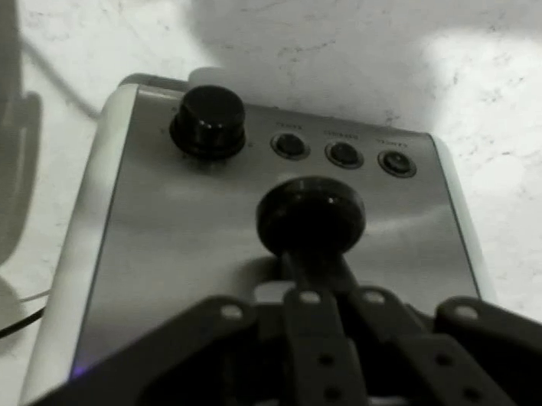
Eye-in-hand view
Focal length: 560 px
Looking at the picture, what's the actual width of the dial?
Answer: approx. 2.9 centimetres
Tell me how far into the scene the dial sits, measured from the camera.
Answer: approx. 20.6 centimetres
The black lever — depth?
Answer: approx. 16.3 centimetres
